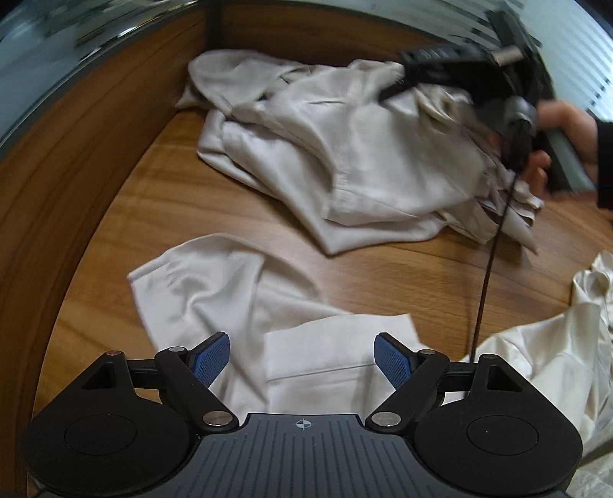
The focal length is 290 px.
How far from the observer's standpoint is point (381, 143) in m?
0.235

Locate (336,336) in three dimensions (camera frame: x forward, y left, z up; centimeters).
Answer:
(19.6, -2.2, -5.0)

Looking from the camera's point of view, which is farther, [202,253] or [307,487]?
[202,253]

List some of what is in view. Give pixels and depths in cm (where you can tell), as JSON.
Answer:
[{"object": "crumpled cream satin shirt", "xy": [345, 153], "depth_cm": 22.9}, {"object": "black cable", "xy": [490, 261]}, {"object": "wooden table", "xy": [383, 268], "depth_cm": 24.1}]

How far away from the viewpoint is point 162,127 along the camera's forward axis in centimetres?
29.0

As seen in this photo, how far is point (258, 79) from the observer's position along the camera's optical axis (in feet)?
1.015

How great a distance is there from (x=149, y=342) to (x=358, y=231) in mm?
191

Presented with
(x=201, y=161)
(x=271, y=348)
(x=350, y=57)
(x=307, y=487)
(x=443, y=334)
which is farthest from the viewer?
(x=350, y=57)

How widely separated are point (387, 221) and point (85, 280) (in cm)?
27.7

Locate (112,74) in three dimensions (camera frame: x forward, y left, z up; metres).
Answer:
(0.170, 0.175, 0.172)

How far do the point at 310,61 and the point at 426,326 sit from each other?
0.379 m

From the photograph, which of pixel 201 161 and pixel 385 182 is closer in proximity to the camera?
pixel 385 182

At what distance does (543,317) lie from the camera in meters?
0.242

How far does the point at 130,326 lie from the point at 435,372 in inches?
8.16

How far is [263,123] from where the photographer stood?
0.246m

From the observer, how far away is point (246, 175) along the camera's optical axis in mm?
255

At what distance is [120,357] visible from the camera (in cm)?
8.0

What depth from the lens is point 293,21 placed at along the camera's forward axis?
289 mm
